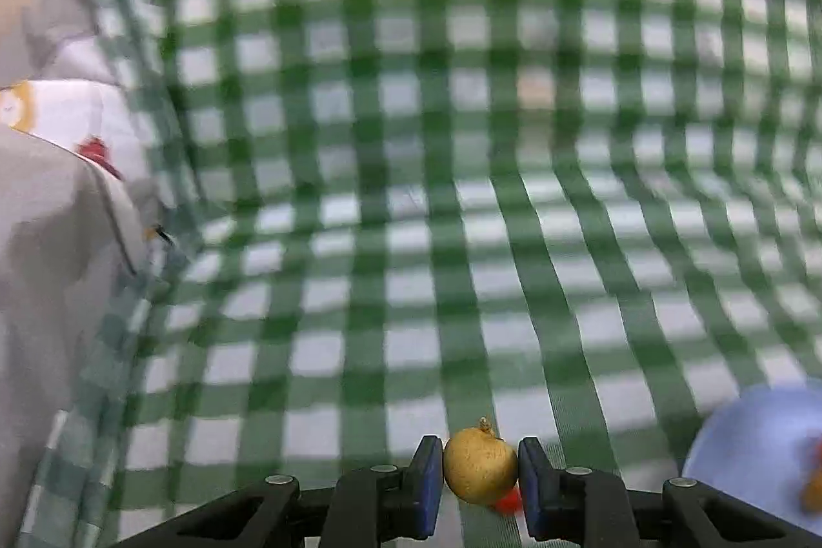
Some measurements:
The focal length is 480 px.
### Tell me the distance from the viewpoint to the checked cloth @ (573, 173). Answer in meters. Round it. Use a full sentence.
The checked cloth @ (573, 173) appears at a camera distance of 0.44 m.

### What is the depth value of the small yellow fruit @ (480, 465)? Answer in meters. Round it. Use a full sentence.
The distance from the camera to the small yellow fruit @ (480, 465) is 0.14 m.

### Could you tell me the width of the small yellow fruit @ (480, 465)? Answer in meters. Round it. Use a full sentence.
The breadth of the small yellow fruit @ (480, 465) is about 0.02 m.

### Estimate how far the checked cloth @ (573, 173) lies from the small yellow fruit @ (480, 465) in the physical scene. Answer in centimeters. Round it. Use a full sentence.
The actual distance between the small yellow fruit @ (480, 465) and the checked cloth @ (573, 173) is close to 37 cm.

